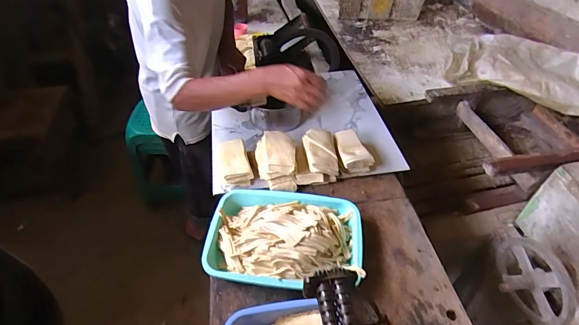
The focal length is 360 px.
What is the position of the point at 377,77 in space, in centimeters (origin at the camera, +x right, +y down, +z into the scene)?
(38.8, -37.7, 162.1)

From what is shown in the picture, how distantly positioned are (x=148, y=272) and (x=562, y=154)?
1.76 metres

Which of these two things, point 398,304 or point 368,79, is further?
point 368,79

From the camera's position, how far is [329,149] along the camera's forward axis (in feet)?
2.93

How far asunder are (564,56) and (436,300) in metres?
1.43

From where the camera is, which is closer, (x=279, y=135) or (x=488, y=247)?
(x=279, y=135)

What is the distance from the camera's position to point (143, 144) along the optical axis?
1.56 metres

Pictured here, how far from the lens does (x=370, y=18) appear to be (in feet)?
6.55

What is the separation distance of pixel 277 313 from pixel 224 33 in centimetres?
92.5

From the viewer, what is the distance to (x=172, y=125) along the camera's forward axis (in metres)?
1.25

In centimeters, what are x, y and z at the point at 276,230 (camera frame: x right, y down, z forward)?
(-2.7, 13.6, 72.4)

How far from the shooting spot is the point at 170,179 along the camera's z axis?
173.7cm

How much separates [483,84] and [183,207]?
1389 mm

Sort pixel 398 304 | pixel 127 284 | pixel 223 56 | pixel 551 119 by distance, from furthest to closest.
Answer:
pixel 127 284 > pixel 551 119 > pixel 223 56 > pixel 398 304

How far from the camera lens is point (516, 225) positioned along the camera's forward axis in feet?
3.29

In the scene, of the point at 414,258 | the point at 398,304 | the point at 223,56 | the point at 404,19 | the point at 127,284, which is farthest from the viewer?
the point at 404,19

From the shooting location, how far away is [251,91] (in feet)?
2.73

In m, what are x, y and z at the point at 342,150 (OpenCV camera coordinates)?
(0.128, -0.030, 0.891)

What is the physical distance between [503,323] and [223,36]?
1195mm

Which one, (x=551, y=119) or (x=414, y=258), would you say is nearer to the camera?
(x=414, y=258)

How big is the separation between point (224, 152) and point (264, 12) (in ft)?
4.71

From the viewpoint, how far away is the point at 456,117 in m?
1.57

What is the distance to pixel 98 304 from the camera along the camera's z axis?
1.75 metres
